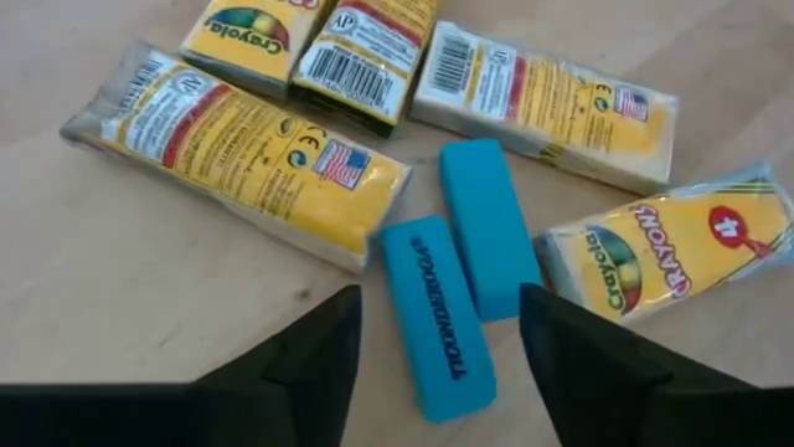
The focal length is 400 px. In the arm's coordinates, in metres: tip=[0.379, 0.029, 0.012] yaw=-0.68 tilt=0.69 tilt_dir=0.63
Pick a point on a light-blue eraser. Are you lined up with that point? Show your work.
Light-blue eraser: pixel (450, 361)
Going straight down, the gripper lands at: (436, 298)
Offset right in the picture ≈ 0.003 m
Offset up in the picture ≈ -0.017 m
Picture right, in the arm's axes = (cos(yaw), sin(yaw)) = (cos(-0.68), sin(-0.68)) = (0.778, -0.629)
Picture up, in the arm's axes = (-sin(yaw), cos(yaw)) = (0.629, 0.778)
Move = offset right × picture right + offset up × picture up = 0.003 × (0.778, -0.629) + (-0.017) × (0.629, 0.778) = (-0.008, -0.015) m
Goal = tip + move = (0.379, 0.029) + (-0.008, -0.015) = (0.371, 0.014) m
Length of the move = √((-0.008)² + (-0.015)²) = 0.017 m
Lined up (within 0.02 m)? 0.017 < 0.02, so yes
